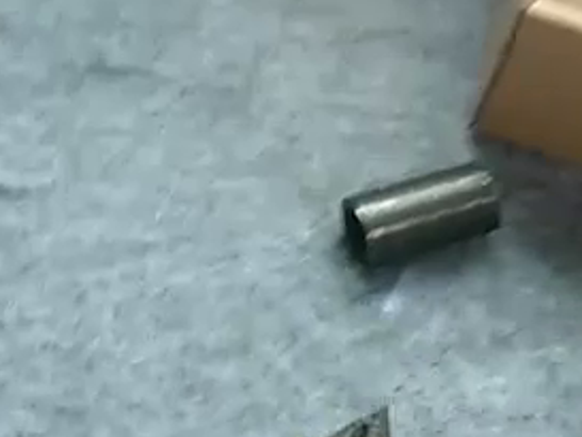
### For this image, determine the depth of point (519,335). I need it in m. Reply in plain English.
Point (519,335) sits 0.221 metres from the camera.

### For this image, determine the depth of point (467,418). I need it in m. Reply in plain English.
Point (467,418) sits 0.210 metres from the camera.

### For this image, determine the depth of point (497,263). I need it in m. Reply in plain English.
Point (497,263) sits 0.229 metres from the camera.

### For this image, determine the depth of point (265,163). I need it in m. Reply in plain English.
Point (265,163) sits 0.238 metres from the camera.

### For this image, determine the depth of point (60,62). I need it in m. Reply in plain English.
Point (60,62) sits 0.247 metres from the camera.

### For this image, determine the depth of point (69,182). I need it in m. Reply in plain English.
Point (69,182) sits 0.232 metres from the camera.

